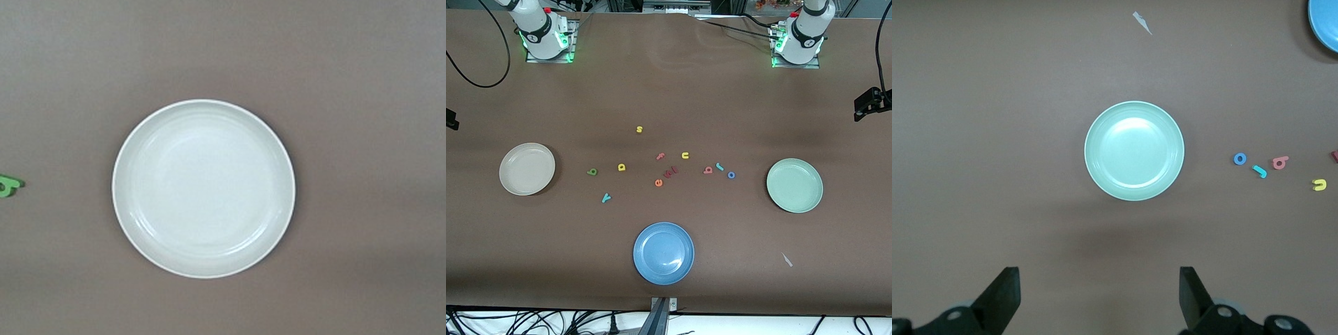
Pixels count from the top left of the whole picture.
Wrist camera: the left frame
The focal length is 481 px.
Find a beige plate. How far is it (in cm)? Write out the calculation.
Pixel: (203, 189)
Opposite edges: (112, 189), (295, 189)
Span in the image = 295 - 112 = 183 px
Physical span: about 19.9 cm
Depth = focal length * physical span / span in the image = 481 * 19.9 / 183 = 52.3 cm
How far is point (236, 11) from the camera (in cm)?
50.4
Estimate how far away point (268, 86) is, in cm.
52.0
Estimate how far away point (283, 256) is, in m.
0.560
